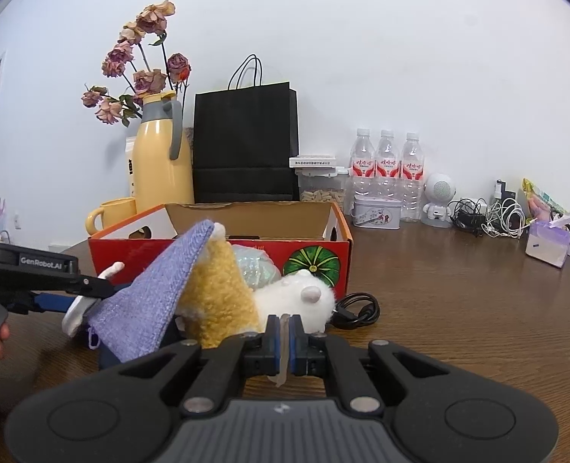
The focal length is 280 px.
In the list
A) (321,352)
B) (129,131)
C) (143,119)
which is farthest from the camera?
(129,131)

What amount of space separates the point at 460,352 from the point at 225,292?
0.210 m

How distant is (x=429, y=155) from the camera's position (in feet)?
2.180

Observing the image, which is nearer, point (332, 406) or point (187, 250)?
point (332, 406)

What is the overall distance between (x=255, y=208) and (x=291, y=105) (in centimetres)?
27.3

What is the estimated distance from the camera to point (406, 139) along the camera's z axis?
0.646 meters

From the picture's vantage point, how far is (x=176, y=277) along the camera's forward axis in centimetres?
14.6

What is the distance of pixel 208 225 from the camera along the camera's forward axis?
0.161 meters

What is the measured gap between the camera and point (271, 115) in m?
0.611

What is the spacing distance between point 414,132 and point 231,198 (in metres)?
0.504

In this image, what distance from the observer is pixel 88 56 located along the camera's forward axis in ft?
2.498

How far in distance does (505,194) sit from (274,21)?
0.793m

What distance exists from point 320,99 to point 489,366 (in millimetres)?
694

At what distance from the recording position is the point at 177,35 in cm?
69.5

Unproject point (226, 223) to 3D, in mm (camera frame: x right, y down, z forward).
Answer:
(-109, -16, 524)

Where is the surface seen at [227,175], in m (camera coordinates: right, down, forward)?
(-0.140, -0.138, 0.672)

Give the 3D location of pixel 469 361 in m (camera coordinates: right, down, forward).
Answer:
(0.162, 0.109, 0.188)

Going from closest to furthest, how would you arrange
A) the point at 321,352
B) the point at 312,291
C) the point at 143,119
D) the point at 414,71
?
1. the point at 321,352
2. the point at 312,291
3. the point at 143,119
4. the point at 414,71

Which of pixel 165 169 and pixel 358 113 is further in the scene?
pixel 358 113

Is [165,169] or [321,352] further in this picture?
[165,169]

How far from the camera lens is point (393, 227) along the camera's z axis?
1.972 ft

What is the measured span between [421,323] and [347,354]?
0.713 ft

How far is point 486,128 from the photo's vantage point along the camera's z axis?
0.602 m
